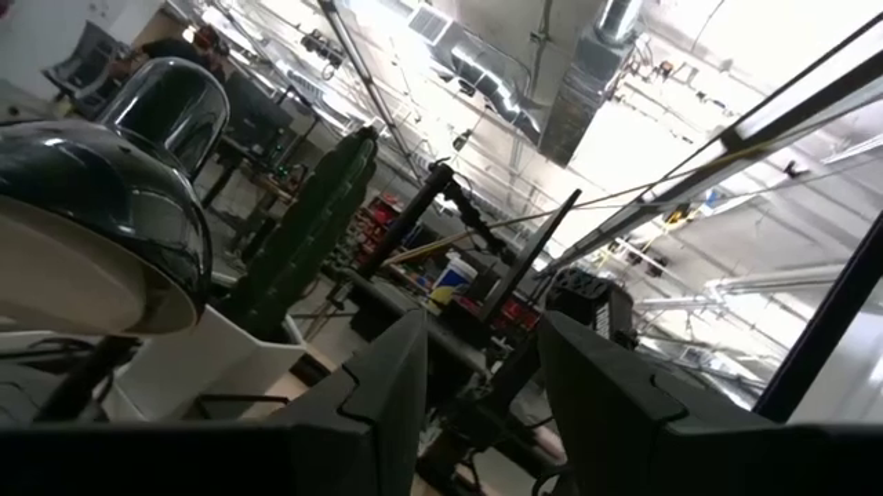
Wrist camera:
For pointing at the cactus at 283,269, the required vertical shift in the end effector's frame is down.
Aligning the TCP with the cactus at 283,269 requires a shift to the left.
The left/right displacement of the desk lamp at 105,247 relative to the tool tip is 14.8 centimetres to the left.
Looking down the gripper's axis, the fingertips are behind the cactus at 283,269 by 30.9 centimetres.
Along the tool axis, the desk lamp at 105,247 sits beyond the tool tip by 7.2 centimetres.
